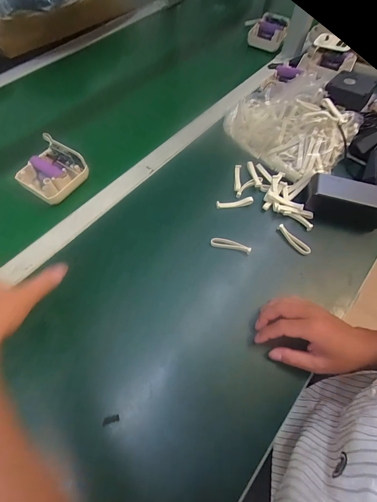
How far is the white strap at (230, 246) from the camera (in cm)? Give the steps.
Opposite edges: (210, 241), (251, 249)
Physical span ≈ 6.8 cm
Span in pixels = √((251 - 210)² + (249 - 241)²) = 42 px
Focal length ≈ 260 px
Depth = focal length · physical span / span in pixels = 260 · 6.8 / 42 = 42.1 cm
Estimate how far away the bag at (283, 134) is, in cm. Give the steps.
Opposite edges: (249, 94), (330, 172)
Physical span ≈ 21.8 cm
Span in pixels = √((330 - 249)² + (172 - 94)²) = 112 px
Depth = focal length · physical span / span in pixels = 260 · 21.8 / 112 = 50.6 cm
